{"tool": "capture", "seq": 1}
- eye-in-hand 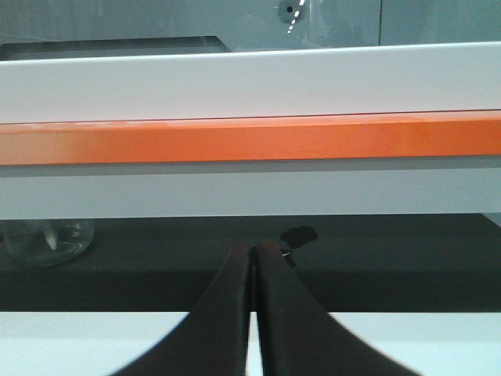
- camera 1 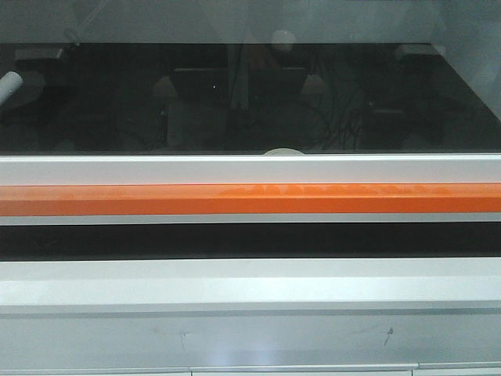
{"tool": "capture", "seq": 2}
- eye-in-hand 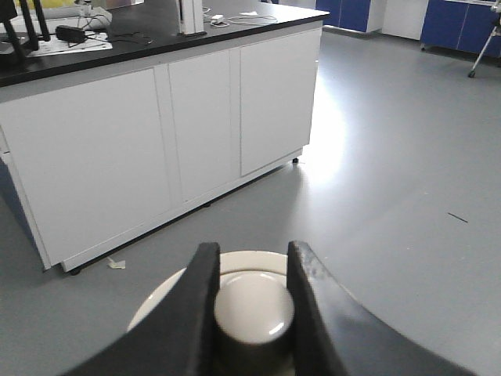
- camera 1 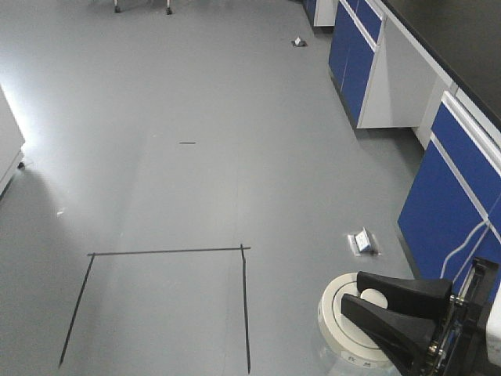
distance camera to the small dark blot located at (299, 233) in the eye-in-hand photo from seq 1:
437 millimetres.
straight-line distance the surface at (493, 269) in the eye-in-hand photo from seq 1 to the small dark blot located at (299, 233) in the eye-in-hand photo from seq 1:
186 millimetres.
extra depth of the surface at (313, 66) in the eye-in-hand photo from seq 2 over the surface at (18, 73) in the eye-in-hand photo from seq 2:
855 millimetres.
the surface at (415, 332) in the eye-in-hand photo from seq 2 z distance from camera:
1265 millimetres.
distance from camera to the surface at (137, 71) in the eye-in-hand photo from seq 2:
1340 millimetres.
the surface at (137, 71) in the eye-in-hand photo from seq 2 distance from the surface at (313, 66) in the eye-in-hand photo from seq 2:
956 millimetres.
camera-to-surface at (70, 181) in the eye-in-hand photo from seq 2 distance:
1342 millimetres.
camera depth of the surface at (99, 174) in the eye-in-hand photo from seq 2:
1403 millimetres.
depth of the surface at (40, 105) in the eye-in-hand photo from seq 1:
237 millimetres.
